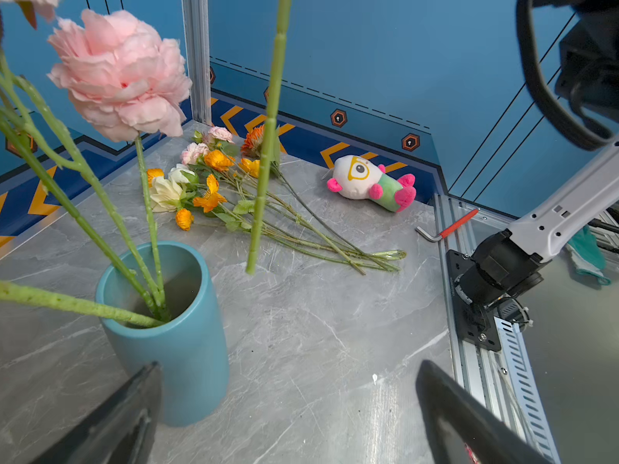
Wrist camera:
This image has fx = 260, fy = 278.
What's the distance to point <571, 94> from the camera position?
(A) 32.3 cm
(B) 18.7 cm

B

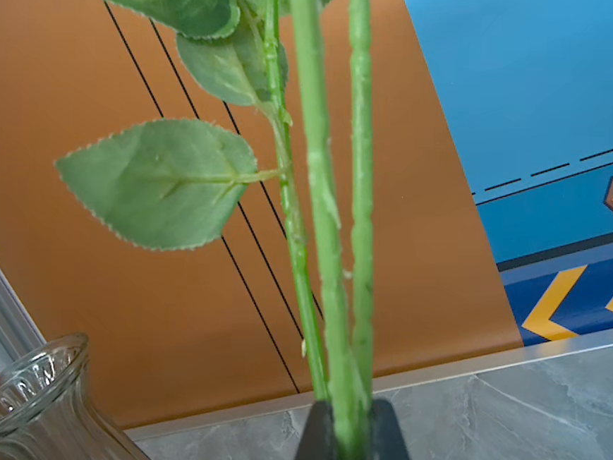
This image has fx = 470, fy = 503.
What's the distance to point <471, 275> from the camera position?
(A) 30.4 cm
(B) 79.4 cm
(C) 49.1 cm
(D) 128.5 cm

C

